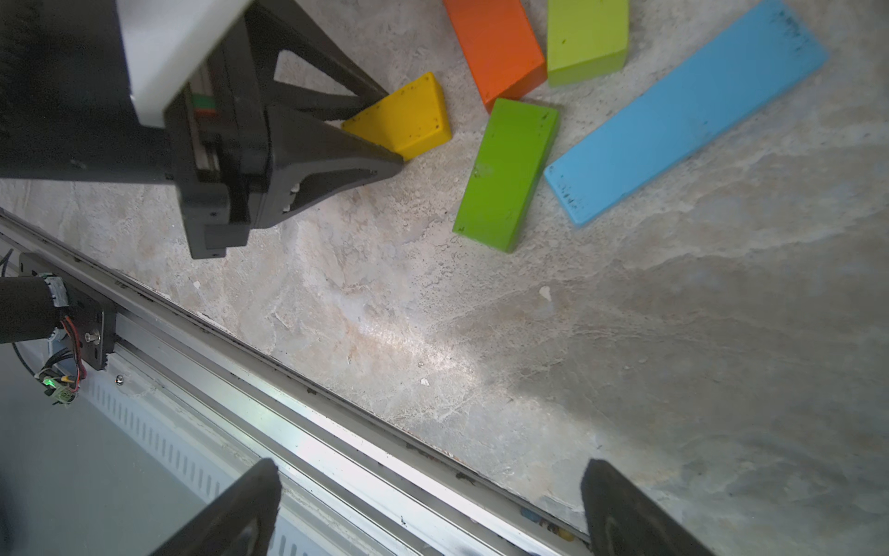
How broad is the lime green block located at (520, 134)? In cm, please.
approx. 3.0 cm
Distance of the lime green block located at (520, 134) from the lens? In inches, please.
approx. 5.5 in
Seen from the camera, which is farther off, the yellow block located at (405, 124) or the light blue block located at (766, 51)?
the yellow block
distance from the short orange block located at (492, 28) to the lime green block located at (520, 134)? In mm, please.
approx. 46 mm
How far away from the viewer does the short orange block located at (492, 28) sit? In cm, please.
approx. 13.9 cm
